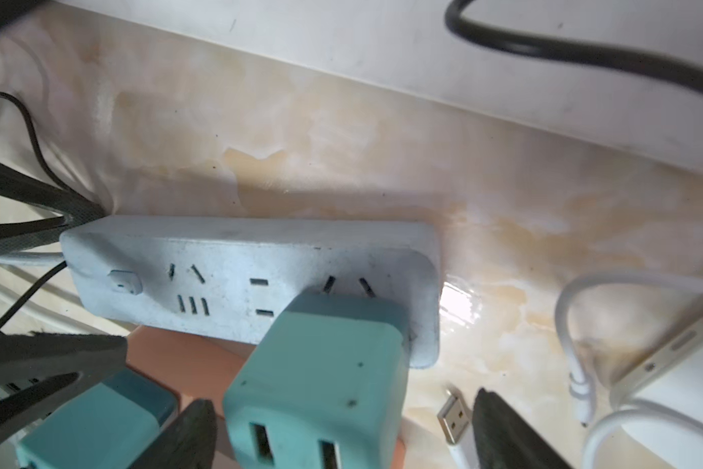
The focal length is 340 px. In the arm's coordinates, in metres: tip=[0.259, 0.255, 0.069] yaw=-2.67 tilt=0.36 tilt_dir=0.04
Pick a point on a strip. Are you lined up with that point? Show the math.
Strip: pixel (236, 257)
Where the gripper would land: (345, 419)
Gap right in the picture: about -0.053 m
Gap up in the picture: about 0.027 m
Picture right, in the arm's axes = (cos(yaw), sin(yaw)) = (cos(-2.67), sin(-2.67)) = (-0.891, -0.454)
Picture up, in the arm's axes = (-sin(yaw), cos(yaw)) = (0.454, -0.891)
Move = gap right * picture right + gap up * picture up = -0.053 * (-0.891, -0.454) + 0.027 * (0.454, -0.891) = (0.059, 0.000) m
New position = tip + move = (0.259, 0.255) + (0.059, 0.000) = (0.318, 0.255) m
Distance to move = sqrt(0.059^2 + 0.000^2) = 0.059 m
Lined up (within 0.02 m)? 0.059 >= 0.02, so no
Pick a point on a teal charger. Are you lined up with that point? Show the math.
Teal charger: pixel (314, 377)
Where the gripper would land: (345, 419)
Gap right in the picture: about -0.007 m
Gap up in the picture: about 0.018 m
Picture right, in the arm's axes = (cos(yaw), sin(yaw)) = (cos(-2.67), sin(-2.67)) = (-0.891, -0.454)
Picture up, in the arm's axes = (-sin(yaw), cos(yaw)) = (0.454, -0.891)
Move = gap right * picture right + gap up * picture up = -0.007 * (-0.891, -0.454) + 0.018 * (0.454, -0.891) = (0.014, -0.013) m
New position = tip + move = (0.259, 0.255) + (0.014, -0.013) = (0.273, 0.242) m
Distance to move = sqrt(0.014^2 + (-0.013)^2) = 0.019 m
Lined up (within 0.02 m)? 0.019 < 0.02, so yes
